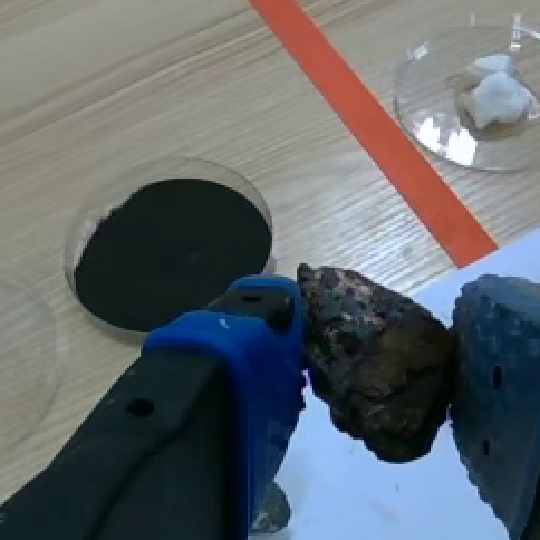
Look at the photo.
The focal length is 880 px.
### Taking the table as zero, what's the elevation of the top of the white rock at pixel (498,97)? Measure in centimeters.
1.5 centimeters

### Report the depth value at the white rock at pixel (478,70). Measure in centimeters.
40.1 centimeters

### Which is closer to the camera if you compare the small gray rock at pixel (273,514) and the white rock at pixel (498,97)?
The small gray rock

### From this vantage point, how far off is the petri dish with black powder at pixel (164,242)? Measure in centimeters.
37.3 centimeters

